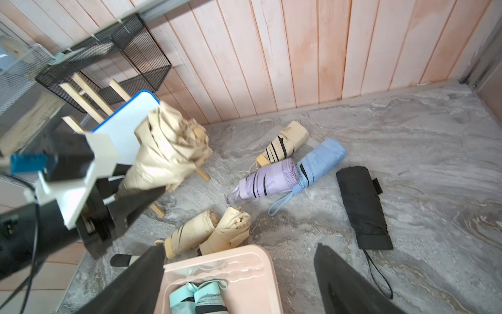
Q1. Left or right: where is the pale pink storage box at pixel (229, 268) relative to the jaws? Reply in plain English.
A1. Relative to my fingers, the pale pink storage box at pixel (229, 268) is on my left.

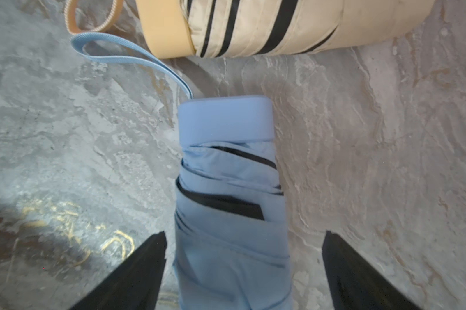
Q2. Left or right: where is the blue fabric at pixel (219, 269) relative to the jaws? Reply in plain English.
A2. Relative to my fingers, the blue fabric at pixel (219, 269) is on my left.

